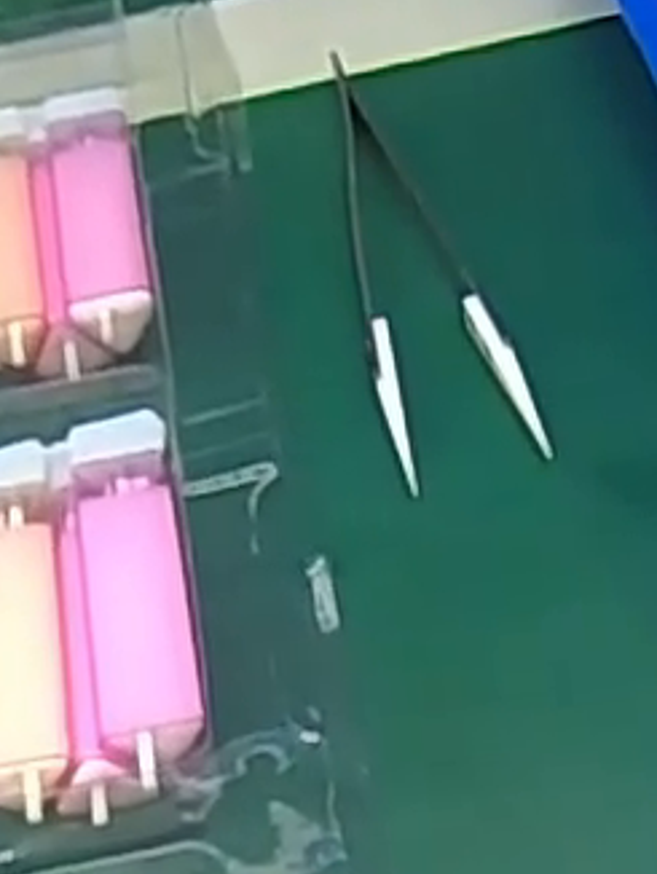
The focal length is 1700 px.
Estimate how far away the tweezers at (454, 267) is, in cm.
35.3
